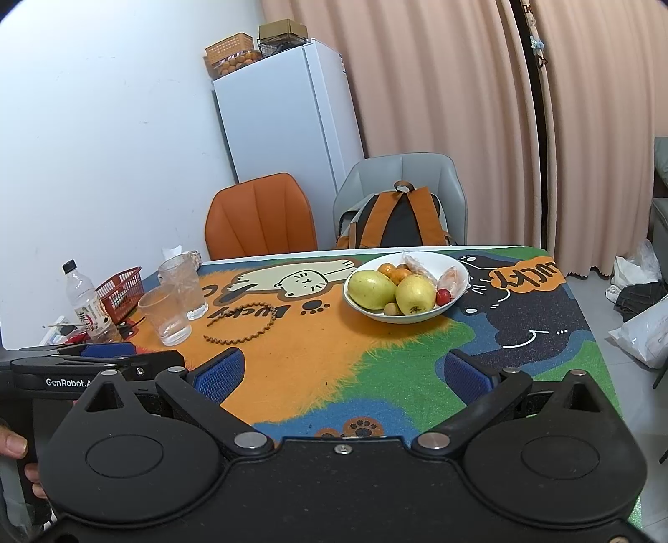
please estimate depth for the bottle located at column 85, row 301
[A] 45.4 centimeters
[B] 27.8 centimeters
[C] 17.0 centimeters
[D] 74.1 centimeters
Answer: [A] 45.4 centimeters
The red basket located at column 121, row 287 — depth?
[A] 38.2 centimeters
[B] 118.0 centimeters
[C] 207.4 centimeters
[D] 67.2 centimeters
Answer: [D] 67.2 centimeters
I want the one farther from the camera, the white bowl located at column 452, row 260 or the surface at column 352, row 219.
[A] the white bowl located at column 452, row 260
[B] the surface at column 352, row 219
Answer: [B] the surface at column 352, row 219
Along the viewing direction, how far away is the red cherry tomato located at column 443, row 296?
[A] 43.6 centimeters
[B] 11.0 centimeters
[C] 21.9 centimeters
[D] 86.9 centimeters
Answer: [A] 43.6 centimeters
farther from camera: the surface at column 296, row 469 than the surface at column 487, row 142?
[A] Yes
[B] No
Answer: [B] No
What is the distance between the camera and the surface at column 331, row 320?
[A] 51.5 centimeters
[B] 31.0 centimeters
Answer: [A] 51.5 centimeters
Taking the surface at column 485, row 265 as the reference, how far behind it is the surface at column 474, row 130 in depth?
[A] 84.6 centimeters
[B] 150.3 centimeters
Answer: [A] 84.6 centimeters
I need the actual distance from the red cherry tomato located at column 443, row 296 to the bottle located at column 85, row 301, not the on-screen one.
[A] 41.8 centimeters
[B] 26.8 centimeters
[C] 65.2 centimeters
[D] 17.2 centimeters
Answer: [C] 65.2 centimeters
